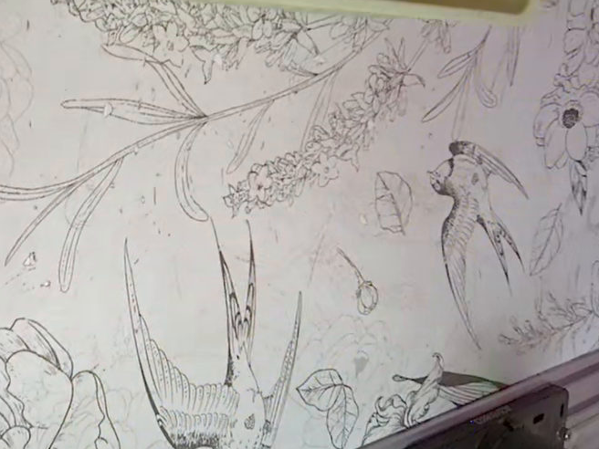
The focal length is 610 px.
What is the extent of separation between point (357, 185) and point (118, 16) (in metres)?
0.193

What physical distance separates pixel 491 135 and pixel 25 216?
0.355 metres

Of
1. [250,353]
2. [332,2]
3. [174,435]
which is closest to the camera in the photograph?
[332,2]

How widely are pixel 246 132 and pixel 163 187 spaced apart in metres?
0.058

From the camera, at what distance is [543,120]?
550mm

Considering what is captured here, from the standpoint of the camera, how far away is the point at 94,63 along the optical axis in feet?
0.876

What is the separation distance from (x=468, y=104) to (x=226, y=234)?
0.216 m

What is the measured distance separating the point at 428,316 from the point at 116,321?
25.4 cm

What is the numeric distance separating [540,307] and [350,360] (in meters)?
0.220

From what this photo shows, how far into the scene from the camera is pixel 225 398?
1.200 feet

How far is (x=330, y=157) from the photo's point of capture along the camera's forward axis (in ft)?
1.283

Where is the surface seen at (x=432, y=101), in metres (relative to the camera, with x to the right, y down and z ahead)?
(0.079, -0.077, 0.450)

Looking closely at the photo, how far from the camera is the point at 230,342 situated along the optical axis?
36.1cm

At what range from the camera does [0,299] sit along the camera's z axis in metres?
0.254

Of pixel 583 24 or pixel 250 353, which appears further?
pixel 583 24

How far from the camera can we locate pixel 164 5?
0.288 m

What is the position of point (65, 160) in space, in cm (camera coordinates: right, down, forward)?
(-10.5, -2.7, 26.5)

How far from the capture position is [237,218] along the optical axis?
34.8 cm

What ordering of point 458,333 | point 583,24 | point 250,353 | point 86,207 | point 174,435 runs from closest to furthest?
point 86,207
point 174,435
point 250,353
point 458,333
point 583,24

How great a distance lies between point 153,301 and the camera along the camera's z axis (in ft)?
1.037

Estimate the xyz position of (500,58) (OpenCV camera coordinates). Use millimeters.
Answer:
(130, -111, 497)

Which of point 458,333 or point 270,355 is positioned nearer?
point 270,355
